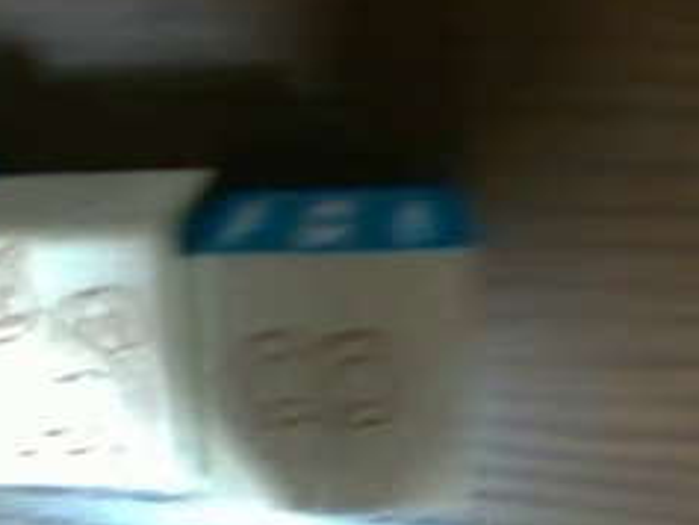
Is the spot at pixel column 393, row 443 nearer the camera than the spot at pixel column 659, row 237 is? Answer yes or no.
yes
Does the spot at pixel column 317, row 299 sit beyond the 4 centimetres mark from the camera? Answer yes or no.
yes
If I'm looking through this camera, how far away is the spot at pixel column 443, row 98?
12.1 centimetres
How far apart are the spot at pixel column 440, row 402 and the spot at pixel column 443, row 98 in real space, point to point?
4.0 centimetres
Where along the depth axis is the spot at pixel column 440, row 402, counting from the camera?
10.2 centimetres
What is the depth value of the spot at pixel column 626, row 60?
12.0 centimetres
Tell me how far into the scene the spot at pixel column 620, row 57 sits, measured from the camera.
12.0 centimetres
